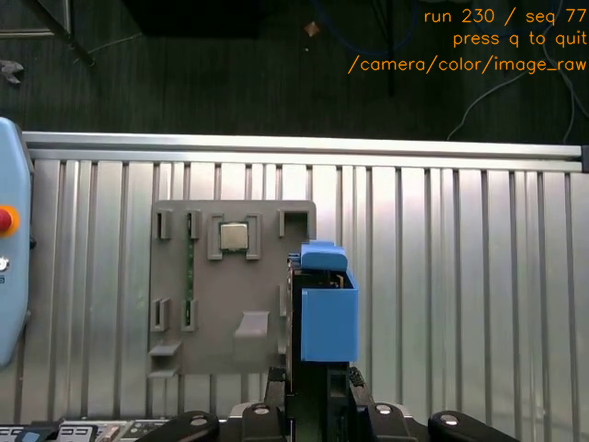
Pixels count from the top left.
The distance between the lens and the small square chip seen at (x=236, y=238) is 44.6 cm.
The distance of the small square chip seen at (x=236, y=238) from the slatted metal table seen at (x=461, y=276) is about 29.9 cm.
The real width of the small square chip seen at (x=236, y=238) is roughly 3.3 cm.
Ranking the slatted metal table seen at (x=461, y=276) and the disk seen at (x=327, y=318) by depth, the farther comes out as the slatted metal table.
